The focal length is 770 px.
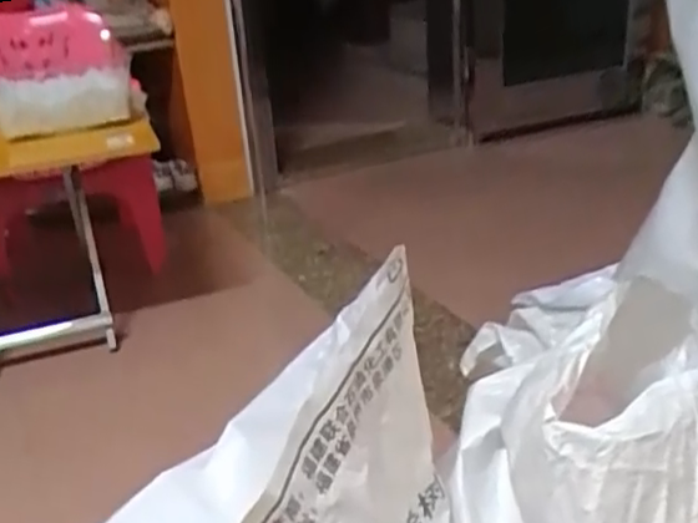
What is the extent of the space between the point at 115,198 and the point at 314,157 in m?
0.999

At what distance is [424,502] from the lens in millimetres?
689

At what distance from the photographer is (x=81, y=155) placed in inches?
57.46

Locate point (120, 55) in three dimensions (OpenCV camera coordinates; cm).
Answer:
(-50.6, -45.6, 168.5)

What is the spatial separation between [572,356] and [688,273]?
0.380 m

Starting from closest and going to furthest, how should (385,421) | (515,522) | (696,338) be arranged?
(385,421)
(515,522)
(696,338)

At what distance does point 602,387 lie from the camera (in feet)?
2.524

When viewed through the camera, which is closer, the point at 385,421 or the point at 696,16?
the point at 385,421

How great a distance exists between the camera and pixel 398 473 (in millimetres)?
647

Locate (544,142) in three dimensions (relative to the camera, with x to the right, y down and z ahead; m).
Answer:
(0.666, -0.407, 2.673)

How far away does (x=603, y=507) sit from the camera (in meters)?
0.576

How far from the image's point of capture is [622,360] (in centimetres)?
75.8

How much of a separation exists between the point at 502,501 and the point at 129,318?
1539mm

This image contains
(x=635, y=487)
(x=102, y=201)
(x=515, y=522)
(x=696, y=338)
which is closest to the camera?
(x=635, y=487)

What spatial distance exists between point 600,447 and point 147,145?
3.672ft

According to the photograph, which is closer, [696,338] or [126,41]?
[696,338]

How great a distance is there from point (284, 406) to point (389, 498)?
0.145 m

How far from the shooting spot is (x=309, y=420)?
1.845ft

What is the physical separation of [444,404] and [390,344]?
95.6 cm

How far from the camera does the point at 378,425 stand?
2.052 feet

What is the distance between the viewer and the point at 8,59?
6.876ft

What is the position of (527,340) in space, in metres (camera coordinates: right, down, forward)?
(0.226, 0.100, 0.988)

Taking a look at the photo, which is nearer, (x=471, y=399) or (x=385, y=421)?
(x=385, y=421)
